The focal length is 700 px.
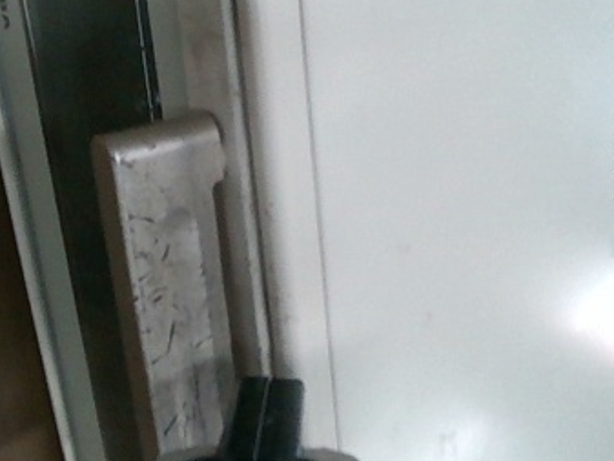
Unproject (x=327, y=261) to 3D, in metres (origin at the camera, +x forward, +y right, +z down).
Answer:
(0.171, 0.005, 0.007)

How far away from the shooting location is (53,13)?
22.1cm

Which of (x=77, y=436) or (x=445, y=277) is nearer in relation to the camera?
(x=445, y=277)

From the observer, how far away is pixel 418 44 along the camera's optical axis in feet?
0.576

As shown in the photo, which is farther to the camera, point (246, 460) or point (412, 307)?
point (412, 307)

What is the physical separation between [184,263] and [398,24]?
77 millimetres

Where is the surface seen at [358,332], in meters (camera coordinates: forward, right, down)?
(0.184, 0.013, 0.026)

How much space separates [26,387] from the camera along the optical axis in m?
0.350

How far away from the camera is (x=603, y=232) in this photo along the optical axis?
10.74 inches

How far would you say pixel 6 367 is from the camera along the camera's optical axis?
34.1 cm

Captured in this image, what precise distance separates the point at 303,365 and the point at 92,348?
0.438ft

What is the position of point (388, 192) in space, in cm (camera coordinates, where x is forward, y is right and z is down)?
(18.0, 2.1, -1.0)

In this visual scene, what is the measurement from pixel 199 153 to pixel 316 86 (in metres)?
0.031

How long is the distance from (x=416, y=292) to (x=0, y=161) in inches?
8.34

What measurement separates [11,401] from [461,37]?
278mm

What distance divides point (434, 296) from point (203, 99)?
0.289 feet

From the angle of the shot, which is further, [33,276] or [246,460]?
[33,276]

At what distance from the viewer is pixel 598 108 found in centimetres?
25.0

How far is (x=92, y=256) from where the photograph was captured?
0.255 meters

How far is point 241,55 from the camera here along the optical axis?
0.498 feet

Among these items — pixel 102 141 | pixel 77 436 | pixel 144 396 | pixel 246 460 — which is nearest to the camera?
pixel 246 460

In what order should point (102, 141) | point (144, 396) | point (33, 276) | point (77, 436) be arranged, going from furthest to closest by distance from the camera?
point (77, 436) > point (33, 276) > point (144, 396) > point (102, 141)

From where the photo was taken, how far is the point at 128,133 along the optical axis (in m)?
0.152
